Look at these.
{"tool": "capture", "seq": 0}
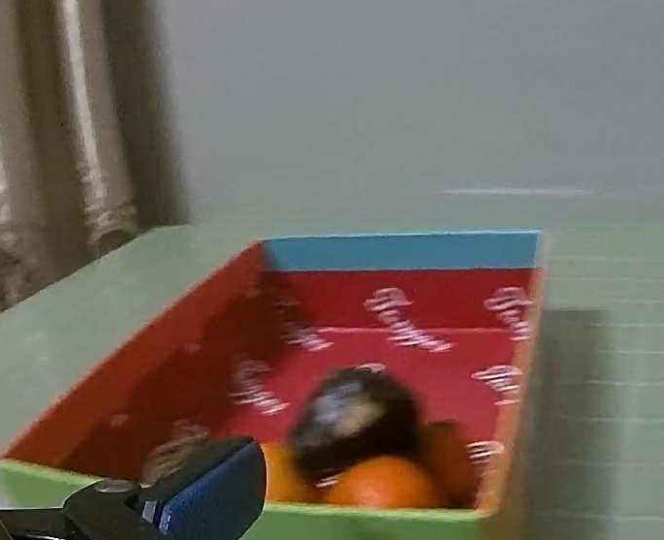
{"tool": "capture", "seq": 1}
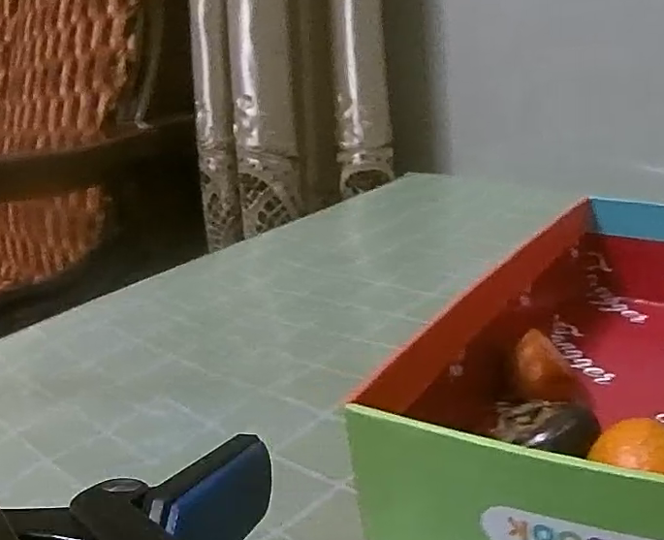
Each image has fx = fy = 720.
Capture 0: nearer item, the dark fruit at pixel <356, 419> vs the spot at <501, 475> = spot at <501, 475>
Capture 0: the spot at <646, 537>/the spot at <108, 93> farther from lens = spot at <108, 93>
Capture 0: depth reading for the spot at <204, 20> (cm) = 73.4
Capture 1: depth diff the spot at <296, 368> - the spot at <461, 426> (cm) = 9.1
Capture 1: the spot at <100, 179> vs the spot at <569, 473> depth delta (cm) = 59.5
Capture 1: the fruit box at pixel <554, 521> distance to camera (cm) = 17.3
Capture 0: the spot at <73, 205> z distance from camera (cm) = 78.5
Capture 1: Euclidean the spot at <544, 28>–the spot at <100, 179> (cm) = 48.7
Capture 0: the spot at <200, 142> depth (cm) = 78.1
